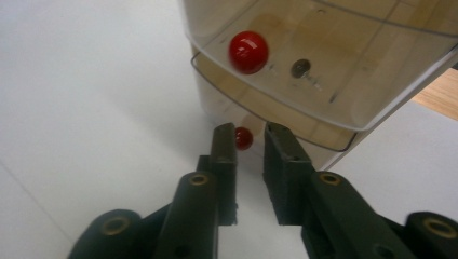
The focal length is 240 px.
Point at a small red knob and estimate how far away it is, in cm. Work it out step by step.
Pixel: (243, 138)
Edge pixels: (244, 127), (244, 149)
Apparent size = 149 - 127 = 22 px
Real size ≈ 1.6 cm
Distance from the camera = focal length · real size / apparent size = 240 · 1.6 / 22 = 17.5 cm
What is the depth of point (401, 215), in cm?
19.7
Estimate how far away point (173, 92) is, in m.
0.260
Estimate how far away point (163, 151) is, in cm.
22.7
